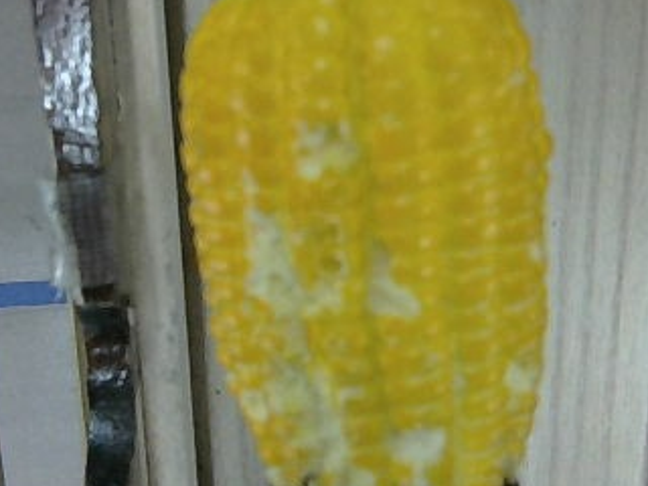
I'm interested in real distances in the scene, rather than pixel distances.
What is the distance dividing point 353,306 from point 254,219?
0.65 inches

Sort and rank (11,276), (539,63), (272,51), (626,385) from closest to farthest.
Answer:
(272,51) → (539,63) → (626,385) → (11,276)

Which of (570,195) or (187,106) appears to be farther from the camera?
(570,195)

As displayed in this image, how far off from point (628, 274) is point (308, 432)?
159 mm

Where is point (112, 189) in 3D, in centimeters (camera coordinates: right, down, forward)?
(-3.7, -0.9, 16.6)

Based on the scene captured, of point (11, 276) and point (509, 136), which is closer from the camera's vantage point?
point (509, 136)

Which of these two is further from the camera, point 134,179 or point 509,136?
point 134,179

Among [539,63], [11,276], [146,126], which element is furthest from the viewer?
[11,276]

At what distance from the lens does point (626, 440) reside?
0.279m

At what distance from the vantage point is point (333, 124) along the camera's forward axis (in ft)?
0.372

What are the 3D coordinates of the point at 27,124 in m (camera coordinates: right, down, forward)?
(-0.113, -0.045, 0.357)

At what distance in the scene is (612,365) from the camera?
270 millimetres

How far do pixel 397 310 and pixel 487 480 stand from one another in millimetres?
29

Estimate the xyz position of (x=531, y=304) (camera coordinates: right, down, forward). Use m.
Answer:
(0.028, 0.008, 0.127)

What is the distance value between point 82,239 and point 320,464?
63 millimetres

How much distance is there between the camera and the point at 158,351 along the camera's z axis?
0.231 metres

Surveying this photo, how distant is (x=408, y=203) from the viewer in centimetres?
11.6

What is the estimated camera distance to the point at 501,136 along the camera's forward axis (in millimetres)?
118

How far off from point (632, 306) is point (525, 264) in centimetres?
15.2

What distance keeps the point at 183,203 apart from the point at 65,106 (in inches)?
2.76

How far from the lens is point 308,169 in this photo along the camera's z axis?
0.376 feet

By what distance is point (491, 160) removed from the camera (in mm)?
118

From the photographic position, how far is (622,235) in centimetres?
25.7
